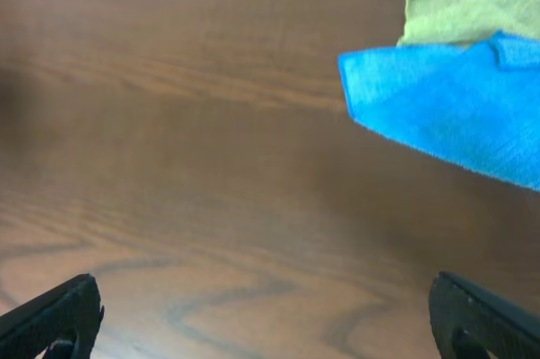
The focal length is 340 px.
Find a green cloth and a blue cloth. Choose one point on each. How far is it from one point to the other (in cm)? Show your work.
Green cloth: pixel (455, 15), depth ≈ 34.2 cm
Blue cloth: pixel (490, 106), depth ≈ 32.1 cm
Offset across the image ≈ 9.9 cm
Depth offset = 34.2 − 32.1 = 2.1 cm
Distance = √(offset across the image² + depth offset²) = √(9.9² + 2.1²) = 10.1 cm
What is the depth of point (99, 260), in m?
0.32
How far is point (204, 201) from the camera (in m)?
0.33
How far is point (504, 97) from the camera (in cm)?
31.7
